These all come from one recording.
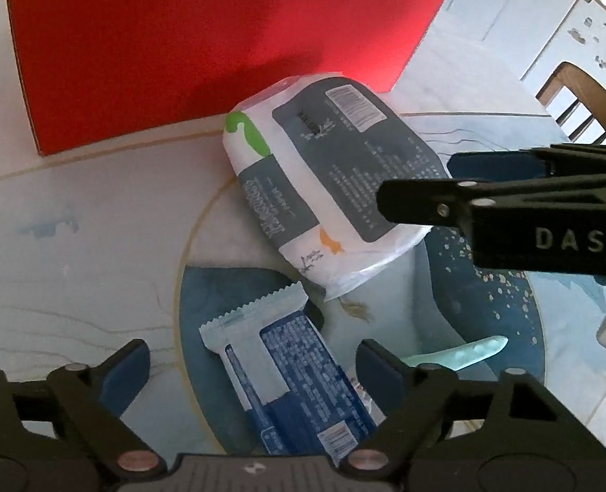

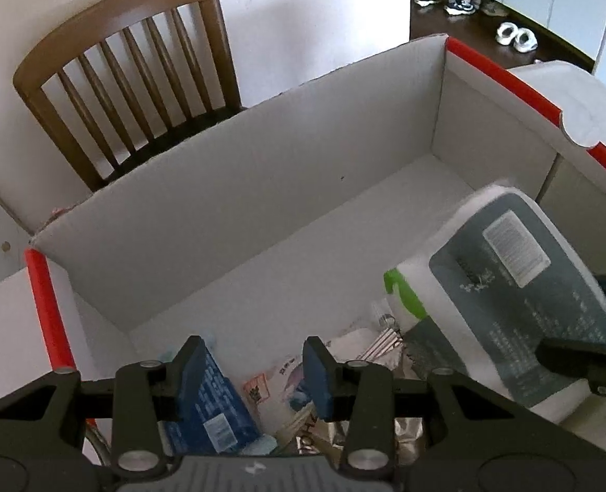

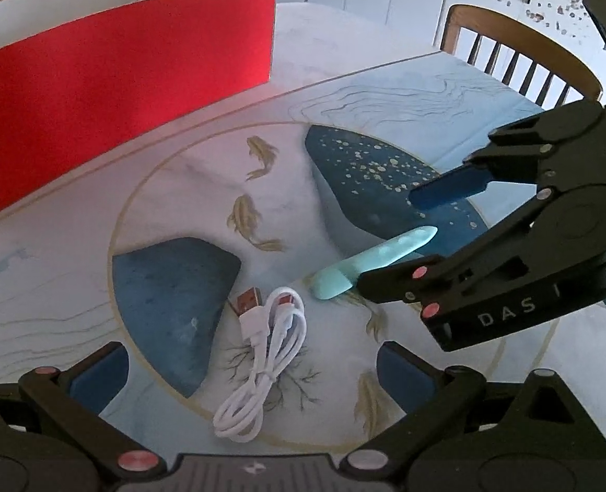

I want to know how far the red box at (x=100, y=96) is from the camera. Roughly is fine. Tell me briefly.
I'd say 23 centimeters.

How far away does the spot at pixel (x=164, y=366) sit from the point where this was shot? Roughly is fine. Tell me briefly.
About 16 centimeters.

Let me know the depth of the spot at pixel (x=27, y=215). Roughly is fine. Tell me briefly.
It's 21 centimeters away.

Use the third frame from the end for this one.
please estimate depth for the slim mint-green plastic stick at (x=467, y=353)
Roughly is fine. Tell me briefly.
About 20 centimeters.

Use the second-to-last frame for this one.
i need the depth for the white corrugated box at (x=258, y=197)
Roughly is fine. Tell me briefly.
Its depth is about 23 centimeters.

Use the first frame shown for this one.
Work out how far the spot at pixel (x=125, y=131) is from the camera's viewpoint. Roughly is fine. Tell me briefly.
Somewhere near 21 centimeters.

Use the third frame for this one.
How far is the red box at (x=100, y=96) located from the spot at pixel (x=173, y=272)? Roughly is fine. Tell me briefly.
About 14 centimeters.

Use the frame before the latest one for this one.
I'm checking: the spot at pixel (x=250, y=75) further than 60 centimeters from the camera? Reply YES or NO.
YES.

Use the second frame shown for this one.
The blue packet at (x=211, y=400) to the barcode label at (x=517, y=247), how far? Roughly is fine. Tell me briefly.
The distance is about 17 centimeters.

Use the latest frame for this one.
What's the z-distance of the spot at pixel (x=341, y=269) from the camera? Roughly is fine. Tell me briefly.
Approximately 21 centimeters.

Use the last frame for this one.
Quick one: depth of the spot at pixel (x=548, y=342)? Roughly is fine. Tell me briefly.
I'd say 20 centimeters.

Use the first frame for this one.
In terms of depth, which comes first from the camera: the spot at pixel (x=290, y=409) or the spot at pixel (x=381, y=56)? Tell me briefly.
Should be the spot at pixel (x=290, y=409).

